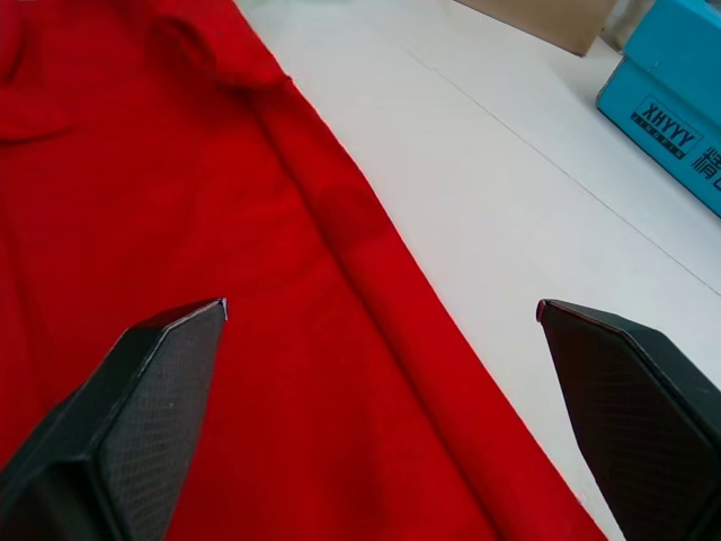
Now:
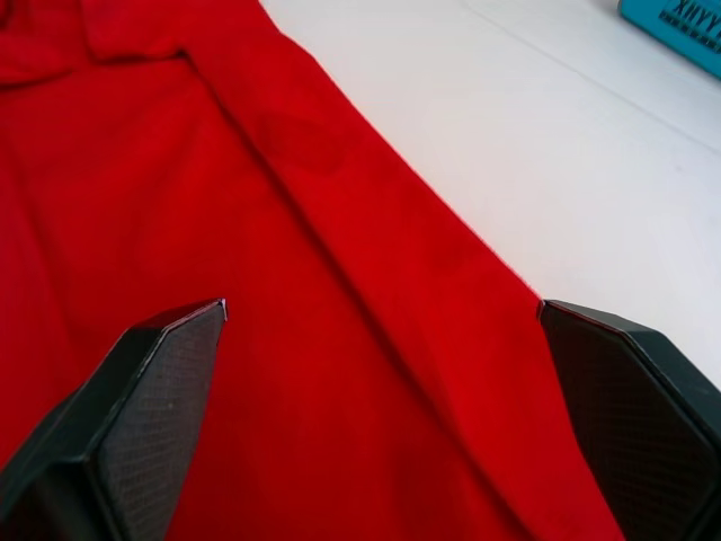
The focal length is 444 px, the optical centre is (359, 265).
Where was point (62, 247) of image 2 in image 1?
[46, 320]
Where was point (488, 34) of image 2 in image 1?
[475, 118]
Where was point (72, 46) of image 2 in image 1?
[76, 104]
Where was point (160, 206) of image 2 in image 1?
[146, 283]
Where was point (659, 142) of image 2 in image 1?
[623, 241]
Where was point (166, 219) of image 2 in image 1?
[151, 297]
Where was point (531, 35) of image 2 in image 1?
[515, 121]
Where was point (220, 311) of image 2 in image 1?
on the gripper
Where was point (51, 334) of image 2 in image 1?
[25, 414]
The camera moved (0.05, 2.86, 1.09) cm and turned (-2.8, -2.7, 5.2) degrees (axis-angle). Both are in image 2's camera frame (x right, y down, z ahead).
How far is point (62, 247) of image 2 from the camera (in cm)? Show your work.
In image 1: (46, 320)
Lens distortion: small
Corrected for the turn = (46, 320) rotated by (2.8, 2.7, -5.2) degrees = (83, 323)
Parallax in y = 323 − 247 = 76 px
Pixels from centre = 323 − 265 = 58 px
Depth = (focal length × move down − pixels from centre × move ahead) ÷ parallax = (444 × 2.86 − 58 × 1.09) ÷ 76 = (1269.84 − 63.22) ÷ 76 = 1206.62 ÷ 76 = 15.9 cm
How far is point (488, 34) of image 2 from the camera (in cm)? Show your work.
In image 1: (475, 118)
Lens distortion: small
Corrected for the turn = (475, 118) rotated by (2.8, 2.7, -5.2) degrees = (485, 80)
Parallax in y = 80 − 34 = 46 px
Pixels from centre = 80 − 265 = -185 px
Depth = (focal length × move down − pixels from centre × move ahead) ÷ parallax = (444 × 2.86 − (-185) × 1.09) ÷ 46 = (1269.84 − (-201.65)) ÷ 46 = 1471.49 ÷ 46 = 32.0 cm
